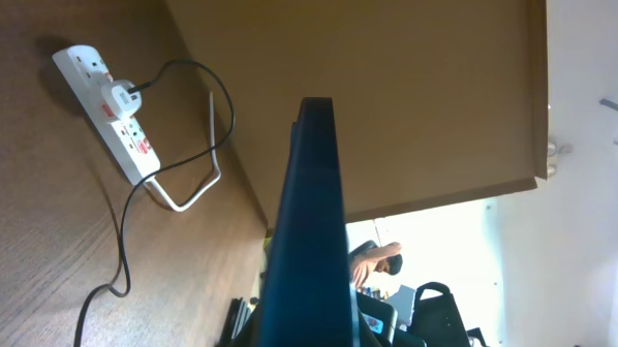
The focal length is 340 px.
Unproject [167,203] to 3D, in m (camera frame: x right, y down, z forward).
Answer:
(-0.249, 0.054, 0.598)

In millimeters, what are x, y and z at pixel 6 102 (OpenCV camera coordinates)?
(-332, -78, 372)

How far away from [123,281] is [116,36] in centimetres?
40.7

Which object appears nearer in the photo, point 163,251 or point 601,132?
point 163,251

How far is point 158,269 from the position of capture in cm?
53.2

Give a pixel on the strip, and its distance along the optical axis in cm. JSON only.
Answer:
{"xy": [117, 139], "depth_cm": 48.8}

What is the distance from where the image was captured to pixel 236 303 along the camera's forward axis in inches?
29.19

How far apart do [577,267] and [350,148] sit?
320.7 cm

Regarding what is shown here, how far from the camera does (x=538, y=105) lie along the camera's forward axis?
79.5 centimetres

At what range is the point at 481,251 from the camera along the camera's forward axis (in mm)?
3021

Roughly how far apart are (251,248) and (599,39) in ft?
8.716

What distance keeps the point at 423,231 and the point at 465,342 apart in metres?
2.909

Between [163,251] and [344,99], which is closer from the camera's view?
[163,251]

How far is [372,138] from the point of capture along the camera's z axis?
89.6 centimetres

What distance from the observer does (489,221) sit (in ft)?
9.430

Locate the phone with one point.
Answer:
(310, 235)

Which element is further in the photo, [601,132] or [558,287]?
[558,287]

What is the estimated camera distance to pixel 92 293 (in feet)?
1.345

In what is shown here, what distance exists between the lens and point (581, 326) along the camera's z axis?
3.240 metres
